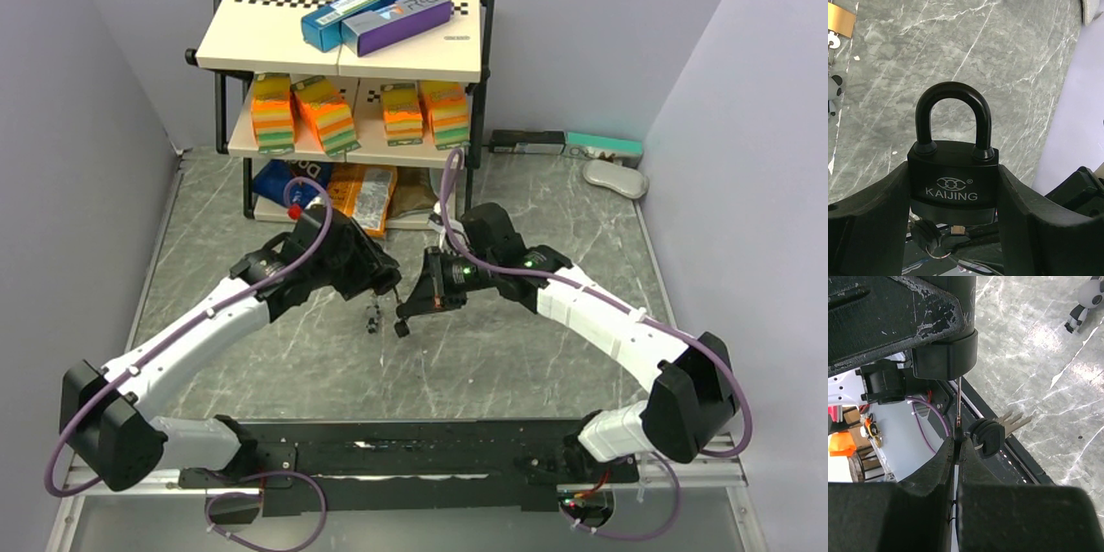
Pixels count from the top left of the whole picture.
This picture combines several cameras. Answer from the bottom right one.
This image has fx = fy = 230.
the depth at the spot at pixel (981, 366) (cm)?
39.3 centimeters

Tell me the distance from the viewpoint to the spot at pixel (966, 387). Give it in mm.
438 millimeters

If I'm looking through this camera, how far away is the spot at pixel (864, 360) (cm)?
8.7 centimeters

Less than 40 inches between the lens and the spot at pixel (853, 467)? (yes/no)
no

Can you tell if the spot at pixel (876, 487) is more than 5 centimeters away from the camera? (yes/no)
no

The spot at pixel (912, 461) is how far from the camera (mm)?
682 millimeters

